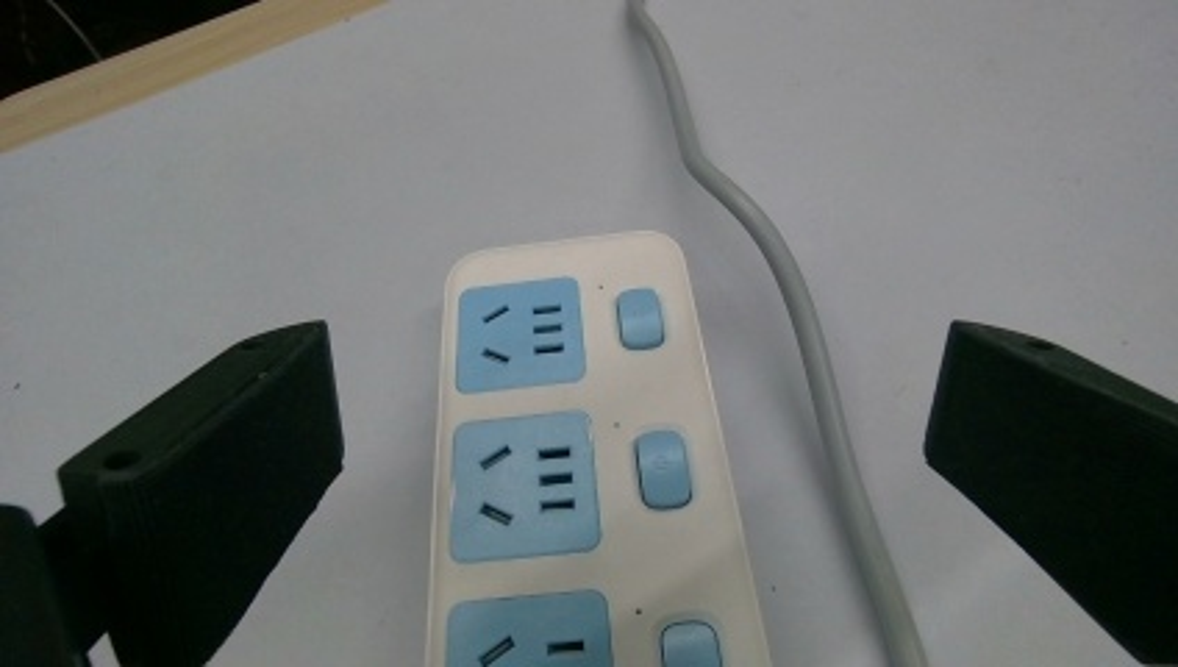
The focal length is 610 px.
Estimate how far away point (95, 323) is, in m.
0.221
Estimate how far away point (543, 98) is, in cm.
26.1
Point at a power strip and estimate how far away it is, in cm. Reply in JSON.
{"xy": [590, 576], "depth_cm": 13.0}
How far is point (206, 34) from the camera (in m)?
0.346
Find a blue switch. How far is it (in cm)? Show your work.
Pixel: (665, 471)
Opposite edges: (664, 432), (664, 507)
Apparent size = 507 − 432 = 75 px
Real size ≈ 1.7 cm
Depth = focal length × real size ÷ apparent size = 610 × 1.7 ÷ 75 = 13.8 cm
